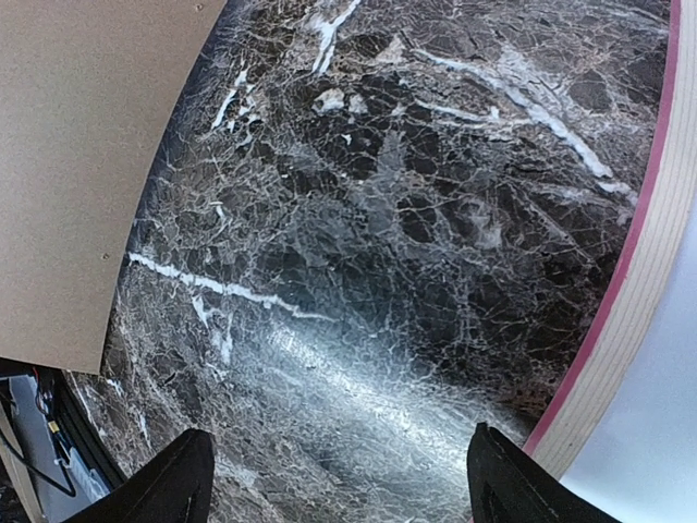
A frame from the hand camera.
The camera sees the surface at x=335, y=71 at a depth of 0.157 m.
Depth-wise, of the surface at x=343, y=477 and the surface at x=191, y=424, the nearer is the surface at x=343, y=477.
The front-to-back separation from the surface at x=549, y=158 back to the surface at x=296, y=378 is 0.050 m.
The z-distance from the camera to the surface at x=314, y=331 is 0.160 m.
